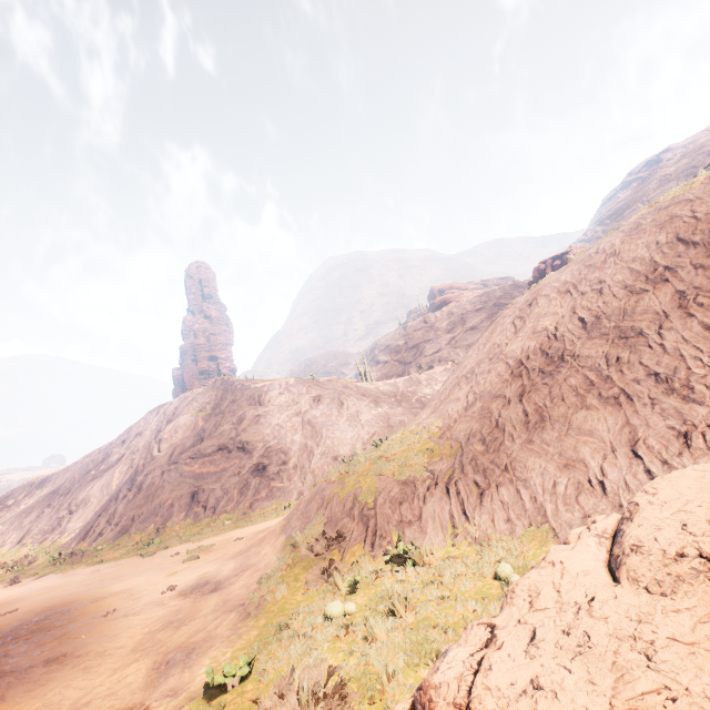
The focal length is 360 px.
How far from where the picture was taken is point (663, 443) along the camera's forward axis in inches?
280

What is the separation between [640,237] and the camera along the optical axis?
1124 cm

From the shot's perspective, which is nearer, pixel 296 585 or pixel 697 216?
pixel 296 585

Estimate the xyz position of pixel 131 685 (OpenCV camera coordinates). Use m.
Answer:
(-3.82, 5.64, 6.06)

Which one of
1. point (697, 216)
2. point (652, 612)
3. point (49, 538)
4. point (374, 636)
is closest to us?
point (652, 612)

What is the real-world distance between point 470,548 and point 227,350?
6505cm

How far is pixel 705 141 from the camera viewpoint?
177ft

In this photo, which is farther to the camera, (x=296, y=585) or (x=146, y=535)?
(x=146, y=535)

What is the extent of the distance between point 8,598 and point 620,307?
86.4 ft

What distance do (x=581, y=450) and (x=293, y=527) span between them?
9.52m

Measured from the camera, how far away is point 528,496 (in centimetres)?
820

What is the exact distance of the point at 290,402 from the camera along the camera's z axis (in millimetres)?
29922

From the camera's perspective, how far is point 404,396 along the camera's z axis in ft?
116

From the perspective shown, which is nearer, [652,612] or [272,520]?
[652,612]

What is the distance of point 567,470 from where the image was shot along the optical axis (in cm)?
805

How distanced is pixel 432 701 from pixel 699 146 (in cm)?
8066

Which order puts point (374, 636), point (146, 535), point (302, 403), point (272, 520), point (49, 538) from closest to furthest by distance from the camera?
point (374, 636)
point (272, 520)
point (146, 535)
point (302, 403)
point (49, 538)

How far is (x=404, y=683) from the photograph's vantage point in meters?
4.33

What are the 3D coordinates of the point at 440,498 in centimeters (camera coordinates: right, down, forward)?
(227, 380, 939)

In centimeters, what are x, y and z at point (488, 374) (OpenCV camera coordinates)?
(501, 73, 1330)

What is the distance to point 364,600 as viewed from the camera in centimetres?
695

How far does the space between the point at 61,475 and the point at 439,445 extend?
5545cm

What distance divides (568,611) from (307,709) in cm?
370
